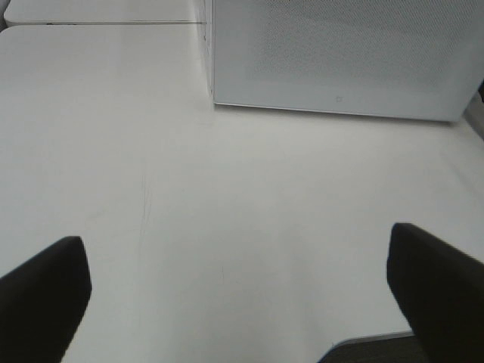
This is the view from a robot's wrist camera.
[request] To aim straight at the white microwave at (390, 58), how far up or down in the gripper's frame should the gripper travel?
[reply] Up by 2.9 centimetres
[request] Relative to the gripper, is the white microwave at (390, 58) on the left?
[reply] No
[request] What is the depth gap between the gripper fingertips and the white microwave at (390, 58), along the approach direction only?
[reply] 39.4 centimetres
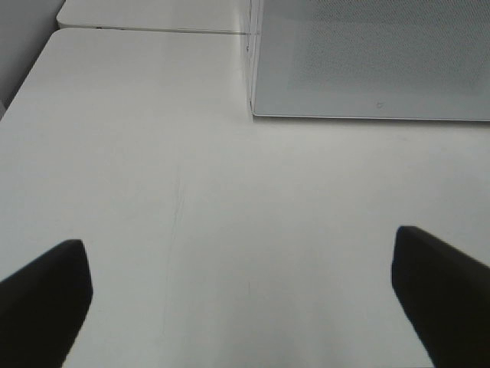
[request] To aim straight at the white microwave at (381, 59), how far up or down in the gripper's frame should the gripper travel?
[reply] Up by 3.1 centimetres
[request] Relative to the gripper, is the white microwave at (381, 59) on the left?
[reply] No
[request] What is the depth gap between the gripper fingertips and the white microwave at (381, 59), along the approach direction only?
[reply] 37.2 centimetres
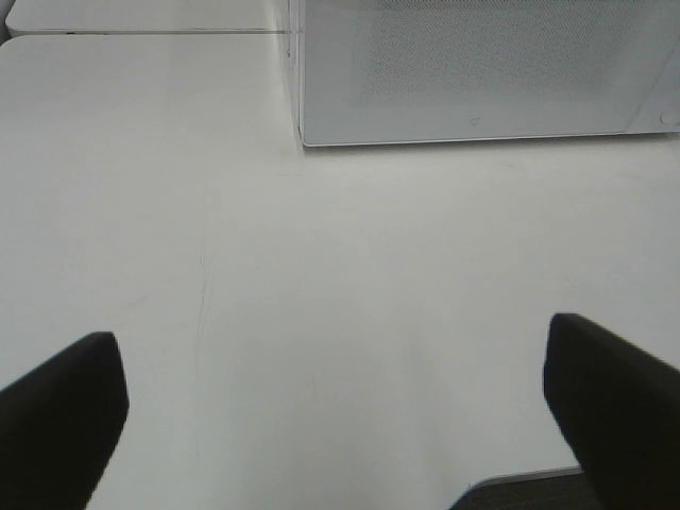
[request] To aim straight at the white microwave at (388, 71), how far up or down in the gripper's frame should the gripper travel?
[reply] Up by 4.0 centimetres
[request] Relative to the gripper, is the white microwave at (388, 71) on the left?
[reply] No
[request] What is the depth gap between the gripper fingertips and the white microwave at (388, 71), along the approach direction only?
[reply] 38.0 centimetres
